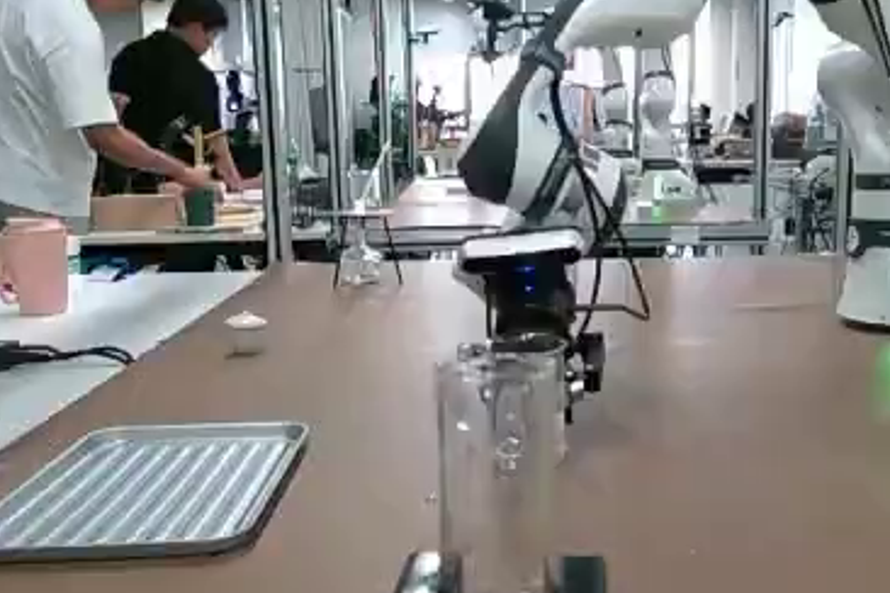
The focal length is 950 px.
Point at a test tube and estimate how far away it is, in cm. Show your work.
Location: (497, 399)
Endpoints: (441, 492), (553, 492)
Span in pixels = 553 - 441 = 112 px
Actual span ~ 1.7 cm
Depth = focal length * actual span / span in pixels = 950 * 1.7 / 112 = 14.4 cm
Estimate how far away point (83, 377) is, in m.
1.106
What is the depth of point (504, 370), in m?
0.140
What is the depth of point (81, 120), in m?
2.353
